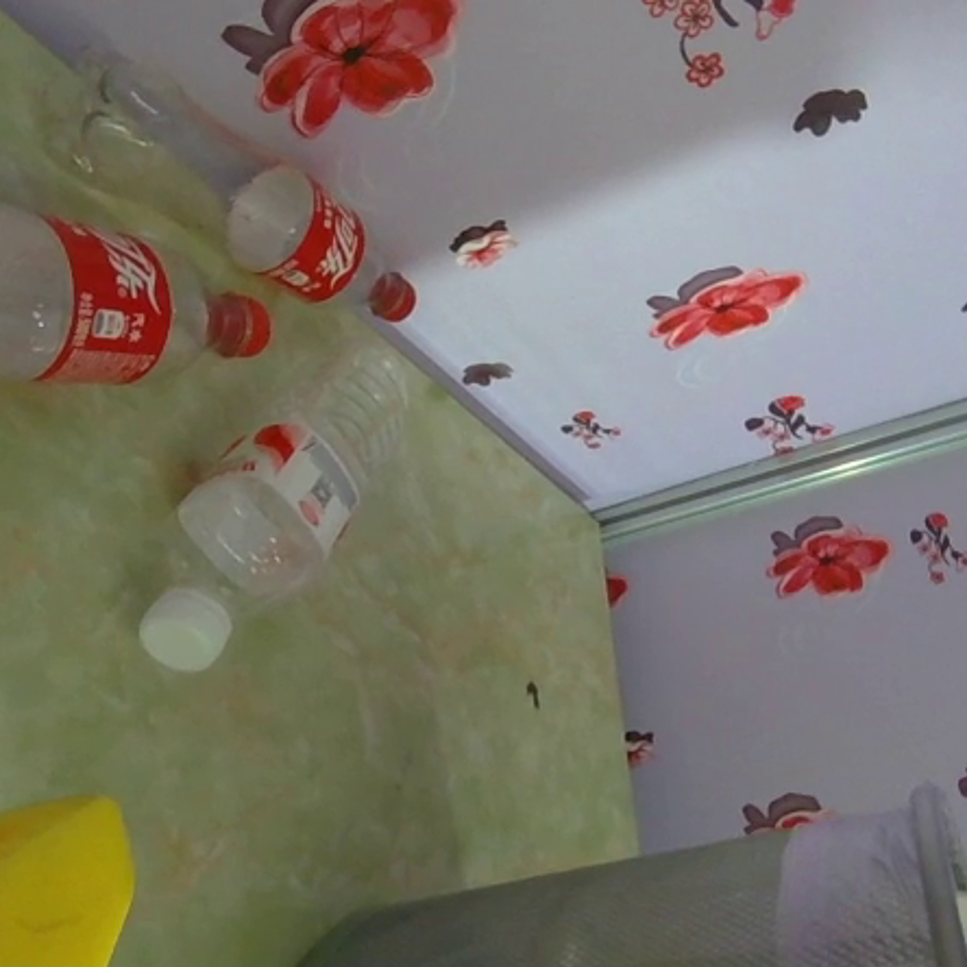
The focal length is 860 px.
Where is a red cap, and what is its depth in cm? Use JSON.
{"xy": [238, 325], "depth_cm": 41.0}
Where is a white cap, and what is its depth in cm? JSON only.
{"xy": [184, 630], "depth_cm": 33.2}
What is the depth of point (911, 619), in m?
0.808
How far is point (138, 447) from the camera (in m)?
0.387
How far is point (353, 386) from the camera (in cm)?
45.3
